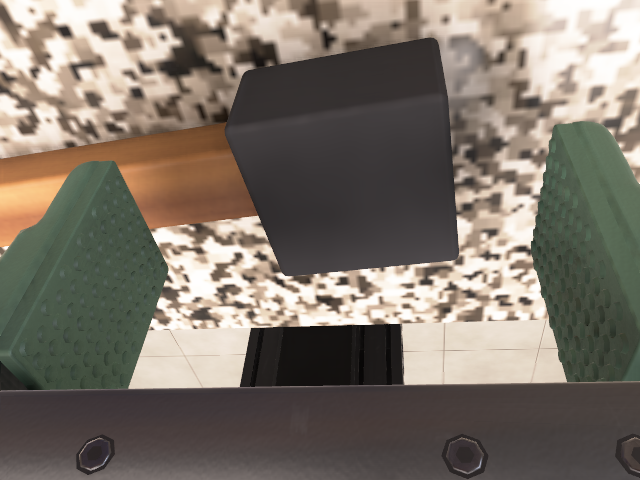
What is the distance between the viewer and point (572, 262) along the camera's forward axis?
10.3cm

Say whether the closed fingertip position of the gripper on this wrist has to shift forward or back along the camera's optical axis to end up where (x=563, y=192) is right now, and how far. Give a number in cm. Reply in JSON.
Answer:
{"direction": "back", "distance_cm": 2.7}

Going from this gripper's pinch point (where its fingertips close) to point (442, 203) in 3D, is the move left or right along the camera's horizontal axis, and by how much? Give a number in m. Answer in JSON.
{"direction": "right", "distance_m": 0.027}

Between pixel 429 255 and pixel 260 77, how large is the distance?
0.208ft

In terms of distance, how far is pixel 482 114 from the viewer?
0.482 ft

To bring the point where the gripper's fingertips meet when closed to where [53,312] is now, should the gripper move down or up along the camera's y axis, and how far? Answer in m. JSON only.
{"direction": "down", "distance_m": 0.021}

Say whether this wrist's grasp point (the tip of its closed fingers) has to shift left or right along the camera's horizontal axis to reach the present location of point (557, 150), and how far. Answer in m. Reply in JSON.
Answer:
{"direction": "right", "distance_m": 0.044}

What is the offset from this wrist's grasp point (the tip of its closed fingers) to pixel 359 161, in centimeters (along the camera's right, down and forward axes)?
(0.6, -1.0, -0.5)

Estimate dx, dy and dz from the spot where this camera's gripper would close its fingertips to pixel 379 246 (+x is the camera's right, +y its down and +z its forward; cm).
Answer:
(1.3, 1.0, 1.5)

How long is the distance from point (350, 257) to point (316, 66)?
0.050 m

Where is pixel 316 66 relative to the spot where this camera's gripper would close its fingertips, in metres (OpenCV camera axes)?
(-0.004, -0.034, 0.003)

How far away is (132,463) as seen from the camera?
0.064 m

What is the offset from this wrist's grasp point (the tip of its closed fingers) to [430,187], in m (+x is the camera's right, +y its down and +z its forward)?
(0.023, -0.005, -0.001)

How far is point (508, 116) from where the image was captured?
0.481 ft

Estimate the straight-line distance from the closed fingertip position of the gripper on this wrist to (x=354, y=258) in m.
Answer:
0.024

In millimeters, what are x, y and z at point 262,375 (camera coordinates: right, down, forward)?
(-90, 213, 862)

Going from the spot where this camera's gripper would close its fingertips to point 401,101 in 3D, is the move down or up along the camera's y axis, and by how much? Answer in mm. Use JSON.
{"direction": "up", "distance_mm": 21}

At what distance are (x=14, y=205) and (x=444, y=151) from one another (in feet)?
0.407

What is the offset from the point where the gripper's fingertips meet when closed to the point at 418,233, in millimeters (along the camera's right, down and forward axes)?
(22, 6, 10)

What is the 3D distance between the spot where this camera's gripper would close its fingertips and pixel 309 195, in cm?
0.7
